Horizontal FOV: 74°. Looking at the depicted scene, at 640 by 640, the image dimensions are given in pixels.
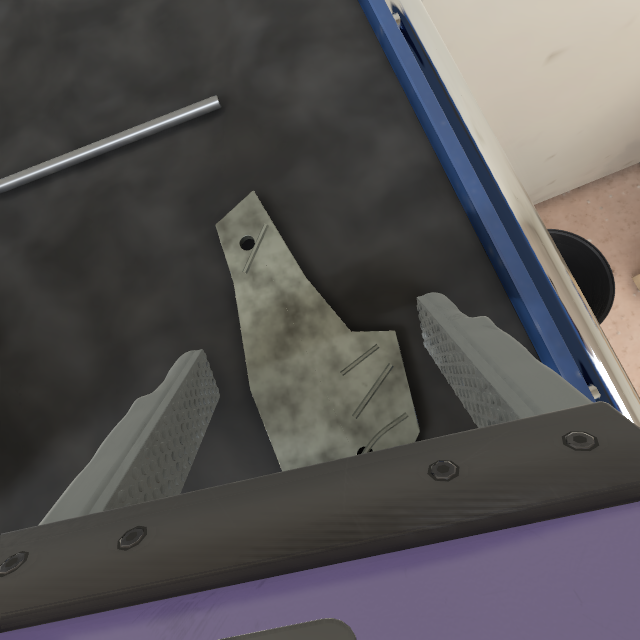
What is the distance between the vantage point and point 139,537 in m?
0.068

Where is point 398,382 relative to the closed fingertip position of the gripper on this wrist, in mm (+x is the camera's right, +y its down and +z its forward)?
(39, 17, 12)

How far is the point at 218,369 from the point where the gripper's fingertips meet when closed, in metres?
0.057

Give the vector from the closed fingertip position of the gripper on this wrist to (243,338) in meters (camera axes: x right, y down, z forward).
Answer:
(-0.035, -0.003, 0.024)

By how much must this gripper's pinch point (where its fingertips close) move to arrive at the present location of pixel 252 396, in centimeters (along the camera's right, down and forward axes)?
(-3.1, 2.5, 2.3)

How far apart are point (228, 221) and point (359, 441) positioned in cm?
12.8

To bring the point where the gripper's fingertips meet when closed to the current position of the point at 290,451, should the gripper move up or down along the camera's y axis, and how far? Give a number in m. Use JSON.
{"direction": "down", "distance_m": 0.048}

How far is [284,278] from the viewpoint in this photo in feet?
0.700

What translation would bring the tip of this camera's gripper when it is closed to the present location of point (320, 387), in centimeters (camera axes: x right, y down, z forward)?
(0.2, 2.0, 1.6)

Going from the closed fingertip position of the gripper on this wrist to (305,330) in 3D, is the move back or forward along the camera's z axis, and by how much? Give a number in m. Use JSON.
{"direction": "forward", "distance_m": 0.022}

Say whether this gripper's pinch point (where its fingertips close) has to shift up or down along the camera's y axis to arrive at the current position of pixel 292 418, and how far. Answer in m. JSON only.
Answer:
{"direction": "down", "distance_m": 0.034}

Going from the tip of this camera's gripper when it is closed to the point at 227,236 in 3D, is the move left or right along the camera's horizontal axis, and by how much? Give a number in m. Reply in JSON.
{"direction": "left", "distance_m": 0.046}

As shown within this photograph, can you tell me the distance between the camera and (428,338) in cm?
17.3

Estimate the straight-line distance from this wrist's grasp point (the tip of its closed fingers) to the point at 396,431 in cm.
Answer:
5.4

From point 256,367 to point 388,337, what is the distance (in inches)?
2.55

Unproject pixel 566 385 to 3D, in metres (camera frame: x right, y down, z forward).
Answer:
(0.055, 0.015, 0.095)

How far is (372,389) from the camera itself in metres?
0.197

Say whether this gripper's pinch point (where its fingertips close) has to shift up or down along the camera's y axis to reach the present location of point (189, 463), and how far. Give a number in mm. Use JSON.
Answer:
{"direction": "down", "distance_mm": 36}

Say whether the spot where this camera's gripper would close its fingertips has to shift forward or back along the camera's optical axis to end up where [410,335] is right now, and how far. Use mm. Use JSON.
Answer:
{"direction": "forward", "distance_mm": 21}

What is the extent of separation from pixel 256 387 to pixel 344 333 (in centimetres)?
4.9
